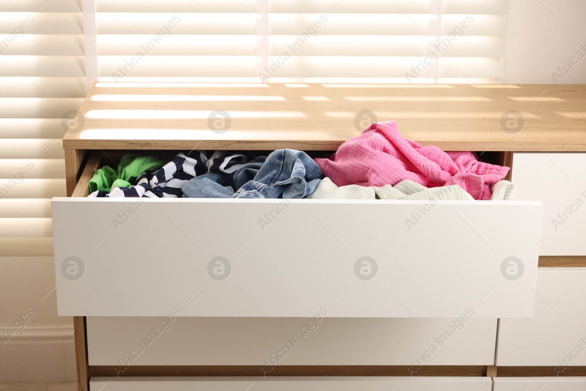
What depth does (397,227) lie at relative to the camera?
32.7 inches

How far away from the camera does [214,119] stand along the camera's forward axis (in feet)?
3.80

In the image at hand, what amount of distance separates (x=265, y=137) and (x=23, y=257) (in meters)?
1.01

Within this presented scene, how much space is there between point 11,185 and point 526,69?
1546mm

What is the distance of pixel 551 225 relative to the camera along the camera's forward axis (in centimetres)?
108

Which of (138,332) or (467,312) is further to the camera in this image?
(138,332)

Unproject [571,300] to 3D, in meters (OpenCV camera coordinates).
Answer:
(0.59, 0.22, 1.12)

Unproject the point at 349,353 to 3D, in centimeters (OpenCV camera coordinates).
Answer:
(12, 33, 110)

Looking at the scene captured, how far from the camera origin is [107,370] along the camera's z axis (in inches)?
43.6

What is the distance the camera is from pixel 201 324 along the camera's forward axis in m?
1.07

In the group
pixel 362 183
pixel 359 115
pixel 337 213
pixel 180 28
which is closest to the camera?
pixel 337 213

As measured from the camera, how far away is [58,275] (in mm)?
845

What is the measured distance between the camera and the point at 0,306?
1.68m

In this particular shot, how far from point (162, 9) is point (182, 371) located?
37.5 inches

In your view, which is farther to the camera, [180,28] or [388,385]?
[180,28]

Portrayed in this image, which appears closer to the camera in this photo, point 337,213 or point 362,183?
point 337,213

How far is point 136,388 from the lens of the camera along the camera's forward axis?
110 cm

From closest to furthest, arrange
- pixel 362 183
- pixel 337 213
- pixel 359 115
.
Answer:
1. pixel 337 213
2. pixel 362 183
3. pixel 359 115

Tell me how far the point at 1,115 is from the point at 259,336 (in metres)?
1.02

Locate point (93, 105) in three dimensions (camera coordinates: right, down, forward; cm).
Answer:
(-47, -21, 123)

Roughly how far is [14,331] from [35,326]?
0.07 meters

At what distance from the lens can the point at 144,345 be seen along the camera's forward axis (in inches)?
42.3

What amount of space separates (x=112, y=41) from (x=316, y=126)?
2.28ft
